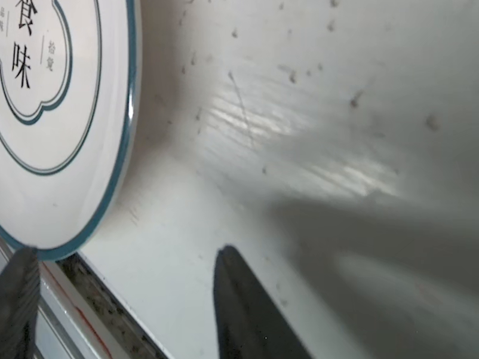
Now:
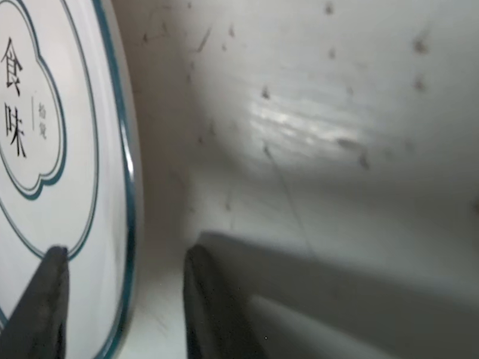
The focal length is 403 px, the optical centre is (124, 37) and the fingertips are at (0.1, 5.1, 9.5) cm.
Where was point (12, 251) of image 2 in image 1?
[3, 168]
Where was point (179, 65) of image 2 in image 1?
[174, 13]
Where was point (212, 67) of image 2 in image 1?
[199, 15]
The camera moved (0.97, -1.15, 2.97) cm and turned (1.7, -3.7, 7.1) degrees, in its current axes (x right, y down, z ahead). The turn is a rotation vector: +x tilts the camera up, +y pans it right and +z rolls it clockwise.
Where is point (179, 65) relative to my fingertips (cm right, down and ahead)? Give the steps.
Match in image 1: (174, 13)
Lens distortion: small
Corrected for the turn = (174, 13) rotated by (-1.7, 3.7, -7.1) degrees = (198, 17)
Disparity in y = 17 - 65 = -48 px
Pixels from centre = 17 - 37 = -20 px
Depth = (focal length · move down - pixels from centre · move ahead) / disparity = (403 · (-1.15) - (-20) · 2.97) / (-48) = (-463.45 - (-59.4)) / (-48) = -404.05 / (-48) = 8.4 cm
Right of the camera = (x - centre x) · depth / focal length = (179 - 124) · 8.4 / 403 = 1.1 cm
Down from the camera = (y - centre y) · depth / focal length = (65 - 37) · 8.4 / 403 = 0.6 cm
From the fingertips = (right, down, depth) - fingertips = (1.1, 0.6, 8.4) - (0.1, 5.1, 9.5) = (1.0, -4.5, -1.1) cm
Between the fingers? no
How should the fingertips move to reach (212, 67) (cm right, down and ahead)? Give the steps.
Match in image 1: (199, 15)
Lens distortion: small
Corrected for the turn = (199, 15) rotated by (-1.7, 3.7, -7.1) degrees = (223, 16)
Disparity in y = 16 - 67 = -51 px
Pixels from centre = 16 - 37 = -21 px
Depth = (focal length · move down - pixels from centre · move ahead) / disparity = (403 · (-1.15) - (-21) · 2.97) / (-51) = (-463.45 - (-62.37)) / (-51) = -401.08 / (-51) = 7.9 cm
Right of the camera = (x - centre x) · depth / focal length = (212 - 124) · 7.9 / 403 = 1.7 cm
Down from the camera = (y - centre y) · depth / focal length = (67 - 37) · 7.9 / 403 = 0.6 cm
From the fingertips = (right, down, depth) - fingertips = (1.7, 0.6, 7.9) - (0.1, 5.1, 9.5) = (1.6, -4.5, -1.6) cm
Between the fingers? no
